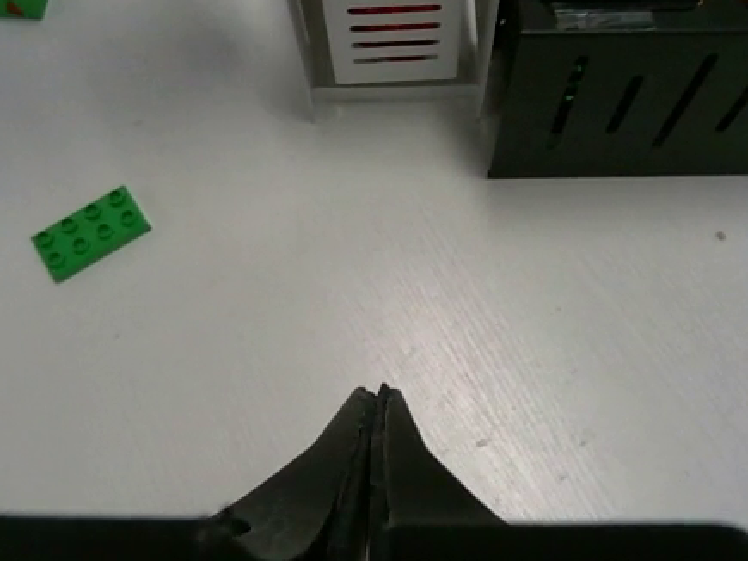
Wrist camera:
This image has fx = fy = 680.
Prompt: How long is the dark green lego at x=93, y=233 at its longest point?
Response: About 0.064 m.

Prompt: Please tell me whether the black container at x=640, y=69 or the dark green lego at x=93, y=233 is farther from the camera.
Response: The dark green lego.

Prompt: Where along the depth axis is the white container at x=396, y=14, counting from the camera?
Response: About 0.362 m.

